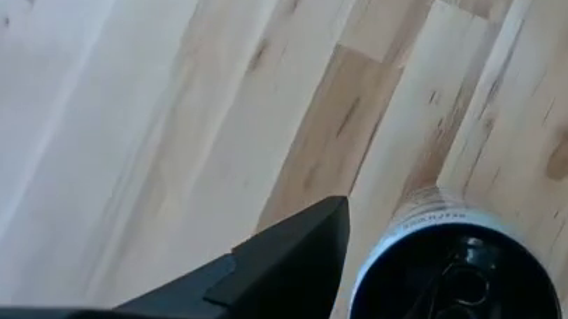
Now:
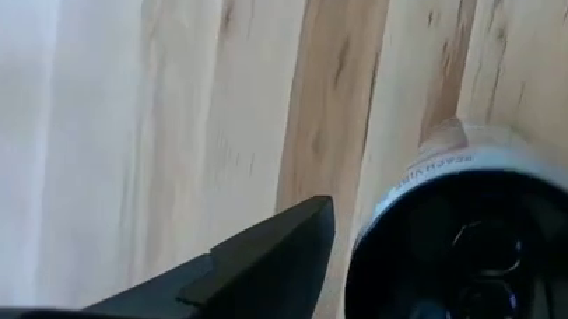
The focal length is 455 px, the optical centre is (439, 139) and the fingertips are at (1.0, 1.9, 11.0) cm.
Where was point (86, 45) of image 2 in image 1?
[123, 50]
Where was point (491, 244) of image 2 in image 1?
[469, 279]
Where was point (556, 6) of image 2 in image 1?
[537, 111]
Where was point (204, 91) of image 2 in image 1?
[220, 112]
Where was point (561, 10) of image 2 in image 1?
[541, 115]
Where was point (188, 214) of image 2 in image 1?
[169, 219]
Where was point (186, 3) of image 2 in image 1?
[226, 35]
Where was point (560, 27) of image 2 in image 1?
[538, 128]
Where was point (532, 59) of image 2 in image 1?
[509, 150]
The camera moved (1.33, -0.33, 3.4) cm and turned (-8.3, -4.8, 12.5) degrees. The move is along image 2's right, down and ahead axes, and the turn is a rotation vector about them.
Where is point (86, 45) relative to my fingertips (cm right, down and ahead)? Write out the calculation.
Match in image 1: (123, 50)
Lens distortion: small
Without the rotation = (123, 50) rotated by (8.3, 4.8, -12.5) degrees = (151, 52)
Disparity in x = 151 - 86 = 65 px
Pixels from centre = 151 - 439 = -288 px
Depth = (focal length · move right - pixels from centre · move ahead) / disparity = (455 · 1.33 - (-288) · 3.4) / 65 = (605.15 - (-979.2)) / 65 = 1584.35 / 65 = 24.4 cm
Right of the camera ≈ -19.3 cm
Down from the camera ≈ -5.1 cm
From the fingertips = (right, down, depth) - fingertips = (-19.3, -5.1, 24.4) - (1.0, 1.9, 11.0) = (-20.3, -7.0, 13.4) cm
Would closing now pinch that exact spot? no
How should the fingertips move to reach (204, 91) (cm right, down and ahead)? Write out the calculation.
Match in image 1: (220, 112)
Lens distortion: small
Without the rotation = (220, 112) rotated by (8.3, 4.8, -12.5) degrees = (255, 91)
Disparity in x = 255 - 204 = 51 px
Pixels from centre = 255 - 439 = -184 px
Depth = (focal length · move right - pixels from centre · move ahead) / disparity = (455 · 1.33 - (-184) · 3.4) / 51 = (605.15 - (-625.6)) / 51 = 1230.75 / 51 = 24.1 cm
Right of the camera = (x - centre x) · depth / focal length = (204 - 439) · 24.1 / 455 = -12.4 cm
Down from the camera = (y - centre y) · depth / focal length = (91 - 139) · 24.1 / 455 = -2.5 cm
From the fingertips = (right, down, depth) - fingertips = (-12.4, -2.5, 24.1) - (1.0, 1.9, 11.0) = (-13.4, -4.4, 13.1) cm
Would closing now pinch that exact spot? no
